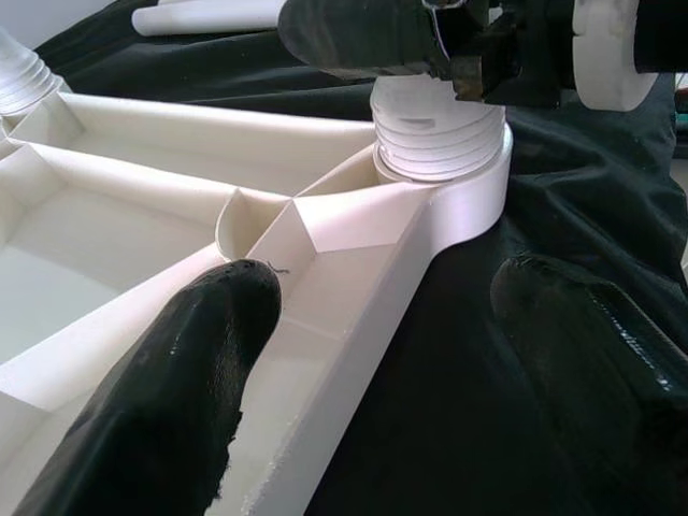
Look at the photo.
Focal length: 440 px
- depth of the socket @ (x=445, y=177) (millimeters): 186
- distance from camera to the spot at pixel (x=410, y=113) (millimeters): 169
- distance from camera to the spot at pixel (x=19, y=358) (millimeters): 181
